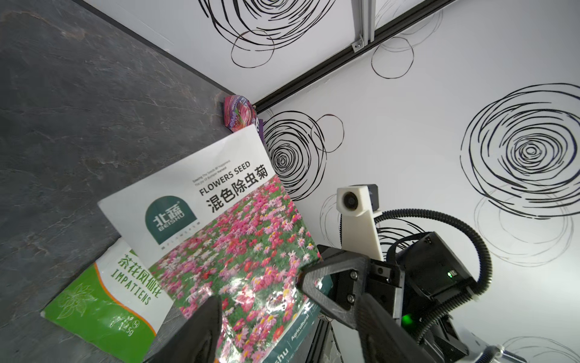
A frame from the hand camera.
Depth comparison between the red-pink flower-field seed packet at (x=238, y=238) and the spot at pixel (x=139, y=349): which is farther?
Out of the red-pink flower-field seed packet at (x=238, y=238) and the spot at pixel (x=139, y=349), the one further from the camera is the spot at pixel (x=139, y=349).

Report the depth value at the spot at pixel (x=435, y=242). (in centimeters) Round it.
Relative to the camera, the spot at pixel (x=435, y=242) sits at a depth of 24 centimeters.

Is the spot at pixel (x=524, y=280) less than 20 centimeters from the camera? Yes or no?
no

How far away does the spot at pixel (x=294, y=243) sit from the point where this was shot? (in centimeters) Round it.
The spot at pixel (x=294, y=243) appears at a camera distance of 18 centimeters.

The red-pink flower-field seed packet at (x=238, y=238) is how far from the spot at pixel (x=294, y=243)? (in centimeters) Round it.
The estimated distance from the red-pink flower-field seed packet at (x=238, y=238) to the spot at pixel (x=294, y=243) is 5 centimeters.

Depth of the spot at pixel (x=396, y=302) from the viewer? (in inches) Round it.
In this image, the depth of the spot at pixel (x=396, y=302) is roughly 8 inches.

